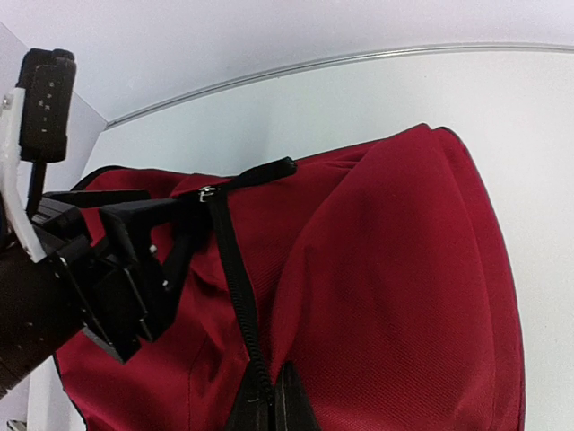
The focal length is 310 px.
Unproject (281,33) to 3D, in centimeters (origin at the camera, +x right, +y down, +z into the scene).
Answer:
(0.1, -30.3, 45.4)

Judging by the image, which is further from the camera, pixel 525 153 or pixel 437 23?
pixel 437 23

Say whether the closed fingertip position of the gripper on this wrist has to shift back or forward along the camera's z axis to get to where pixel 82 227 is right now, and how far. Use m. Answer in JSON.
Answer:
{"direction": "forward", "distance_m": 0.034}

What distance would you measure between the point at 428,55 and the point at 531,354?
42.3 cm

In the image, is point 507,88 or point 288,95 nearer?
point 507,88

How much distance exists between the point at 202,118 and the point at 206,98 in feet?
0.181

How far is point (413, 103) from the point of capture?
0.366 meters

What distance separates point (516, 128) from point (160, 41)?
22.94 inches

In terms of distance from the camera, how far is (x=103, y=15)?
0.414 metres

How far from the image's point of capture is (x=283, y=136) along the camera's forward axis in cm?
42.0

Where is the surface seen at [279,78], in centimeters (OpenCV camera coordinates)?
(-0.2, -22.9, 48.2)

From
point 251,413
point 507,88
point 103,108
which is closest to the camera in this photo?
point 251,413

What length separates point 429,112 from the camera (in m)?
0.352

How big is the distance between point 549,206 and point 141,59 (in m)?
0.696

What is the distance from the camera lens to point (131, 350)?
0.392 ft

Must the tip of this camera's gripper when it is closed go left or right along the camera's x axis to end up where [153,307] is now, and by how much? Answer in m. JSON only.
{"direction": "left", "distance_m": 0.059}

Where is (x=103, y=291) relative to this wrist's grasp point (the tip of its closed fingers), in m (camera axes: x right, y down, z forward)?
(-0.073, -0.021, 0.014)

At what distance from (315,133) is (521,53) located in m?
0.367

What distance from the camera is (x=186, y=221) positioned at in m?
0.162

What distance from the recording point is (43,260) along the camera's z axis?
0.352 feet

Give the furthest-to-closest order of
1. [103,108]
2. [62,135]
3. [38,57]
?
[103,108], [62,135], [38,57]

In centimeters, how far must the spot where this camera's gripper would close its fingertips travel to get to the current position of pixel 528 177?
34.3

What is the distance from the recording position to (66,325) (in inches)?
4.42

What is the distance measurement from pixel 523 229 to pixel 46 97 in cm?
39.1

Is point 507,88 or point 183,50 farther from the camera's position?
point 183,50

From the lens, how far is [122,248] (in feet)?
0.394

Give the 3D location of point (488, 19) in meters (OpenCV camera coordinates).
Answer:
(0.331, -0.313, 0.345)
